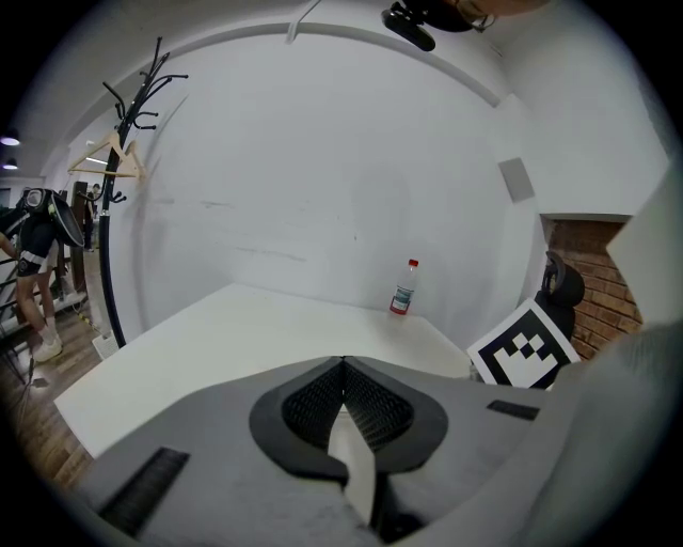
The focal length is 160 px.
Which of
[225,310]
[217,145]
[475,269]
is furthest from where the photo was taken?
[475,269]

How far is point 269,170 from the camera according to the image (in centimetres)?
52.1

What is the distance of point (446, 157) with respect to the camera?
56.5 cm

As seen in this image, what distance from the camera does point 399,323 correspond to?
1.879 feet

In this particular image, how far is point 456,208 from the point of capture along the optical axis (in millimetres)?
612

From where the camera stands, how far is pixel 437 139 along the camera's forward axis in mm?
546

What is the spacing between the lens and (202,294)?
57.4 centimetres

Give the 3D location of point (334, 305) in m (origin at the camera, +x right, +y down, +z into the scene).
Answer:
(-0.033, 0.127, 0.616)

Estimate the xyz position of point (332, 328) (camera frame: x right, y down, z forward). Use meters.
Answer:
(-0.031, 0.162, 0.447)

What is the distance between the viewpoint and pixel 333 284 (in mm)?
620

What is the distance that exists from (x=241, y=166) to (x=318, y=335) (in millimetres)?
682

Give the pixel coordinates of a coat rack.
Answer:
[125, 128]

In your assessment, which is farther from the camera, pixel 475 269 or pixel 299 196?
pixel 475 269

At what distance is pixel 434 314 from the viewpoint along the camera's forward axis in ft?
2.268

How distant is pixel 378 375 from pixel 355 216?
57.3 centimetres

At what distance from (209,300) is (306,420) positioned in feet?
1.681

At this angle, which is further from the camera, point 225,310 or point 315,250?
point 315,250

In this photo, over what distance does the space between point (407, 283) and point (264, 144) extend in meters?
0.759
